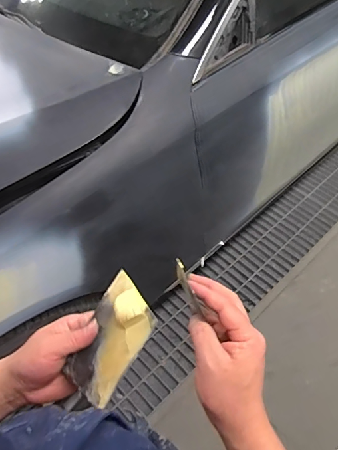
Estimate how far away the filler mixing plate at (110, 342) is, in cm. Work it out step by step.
Edge pixels: (136, 287), (67, 410)
Real size ≈ 14.4 cm
Size in the image = sqrt((136 - 67)^2 + (410 - 287)^2) = 141 px
Focal length ≈ 380 px
Depth = focal length * real size / size in the image = 380 * 14.4 / 141 = 38.8 cm
